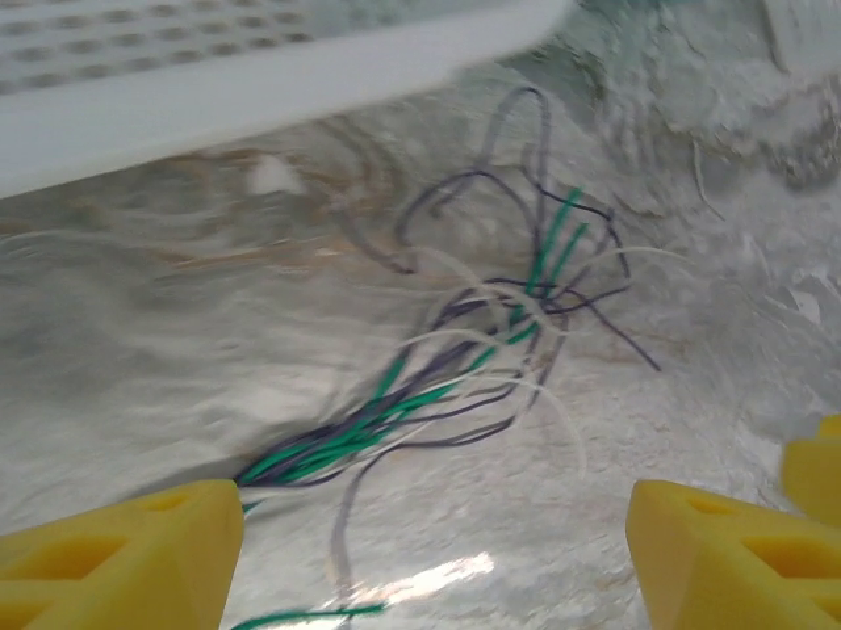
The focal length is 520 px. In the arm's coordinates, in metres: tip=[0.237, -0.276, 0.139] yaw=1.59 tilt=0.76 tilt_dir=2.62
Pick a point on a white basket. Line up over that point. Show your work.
White basket: pixel (114, 84)
Spot straight below the gripper: (296, 457)
Offset right in the picture ~ -0.060 m
Offset up in the picture ~ 0.078 m
Picture right, in the arm's axes = (cos(yaw), sin(yaw)) = (cos(1.59), sin(1.59)) = (-0.019, 1.000)
Picture up, in the arm's axes = (-sin(yaw), cos(yaw)) = (-1.000, -0.019)
Move = offset right * picture right + offset up * picture up = -0.060 * (-0.019, 1.000) + 0.078 * (-1.000, -0.019) = (-0.077, -0.061) m
New position = tip + move = (0.237, -0.276) + (-0.077, -0.061) = (0.160, -0.337) m
Distance to move = sqrt((-0.077)**2 + (-0.061)**2) = 0.098 m
Already lined up (within 0.02 m)? 0.098 >= 0.02, so no
